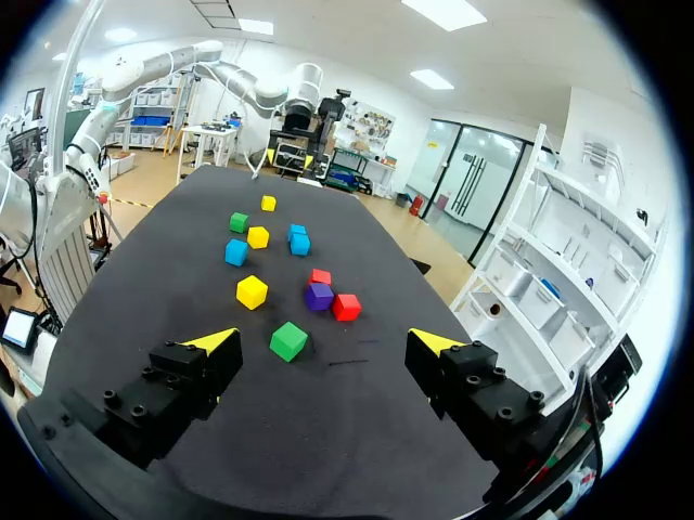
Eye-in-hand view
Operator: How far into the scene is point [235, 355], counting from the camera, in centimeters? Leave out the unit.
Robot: 9.8
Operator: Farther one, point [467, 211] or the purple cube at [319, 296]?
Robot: point [467, 211]
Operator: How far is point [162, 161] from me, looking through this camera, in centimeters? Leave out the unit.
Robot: 280.2
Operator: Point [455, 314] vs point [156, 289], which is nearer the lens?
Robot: point [156, 289]
